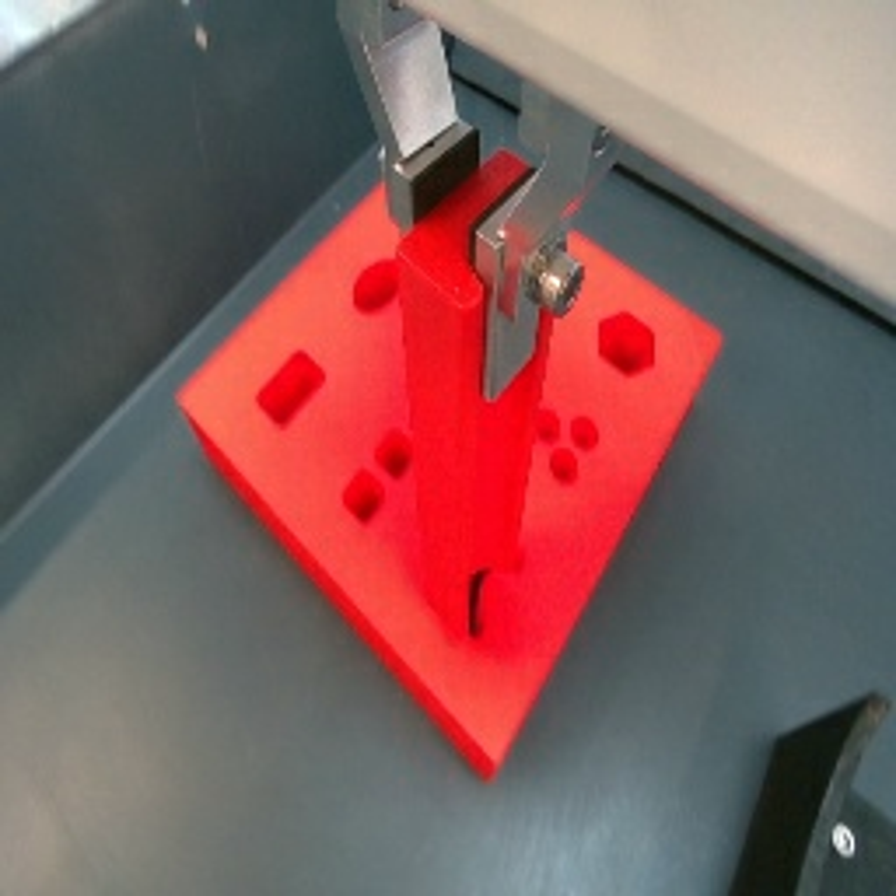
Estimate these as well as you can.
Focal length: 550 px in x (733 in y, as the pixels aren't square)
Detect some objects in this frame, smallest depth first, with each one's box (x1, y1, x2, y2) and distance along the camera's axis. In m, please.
- black bracket: [732, 693, 896, 896], 0.213 m
- red board with holes: [178, 189, 721, 777], 0.305 m

